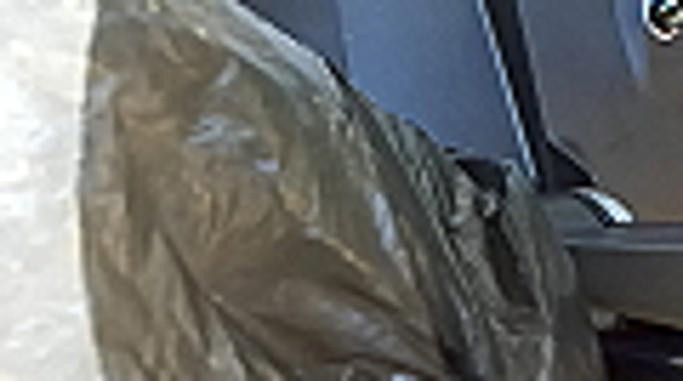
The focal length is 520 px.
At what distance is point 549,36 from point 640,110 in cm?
12.5

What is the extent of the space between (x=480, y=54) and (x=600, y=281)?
365mm

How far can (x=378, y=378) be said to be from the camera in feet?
0.406

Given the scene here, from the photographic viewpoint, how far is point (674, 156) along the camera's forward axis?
0.530 metres

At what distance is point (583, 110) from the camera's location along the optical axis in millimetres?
510

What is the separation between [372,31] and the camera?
0.511 m

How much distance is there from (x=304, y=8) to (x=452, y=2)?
178 millimetres

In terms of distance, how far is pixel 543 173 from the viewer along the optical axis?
498mm

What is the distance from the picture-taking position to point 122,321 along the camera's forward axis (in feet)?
0.480

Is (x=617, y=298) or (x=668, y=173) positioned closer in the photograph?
(x=617, y=298)

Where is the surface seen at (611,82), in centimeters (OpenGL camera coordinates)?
(28.0, 11.2, -52.4)

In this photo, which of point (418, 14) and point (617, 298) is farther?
point (418, 14)

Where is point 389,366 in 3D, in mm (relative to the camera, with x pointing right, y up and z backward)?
(12, -42, -124)

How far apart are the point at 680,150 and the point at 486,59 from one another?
0.743 ft

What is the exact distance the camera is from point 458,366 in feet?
0.409

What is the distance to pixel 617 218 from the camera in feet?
0.977

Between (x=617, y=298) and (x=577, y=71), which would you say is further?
(x=577, y=71)
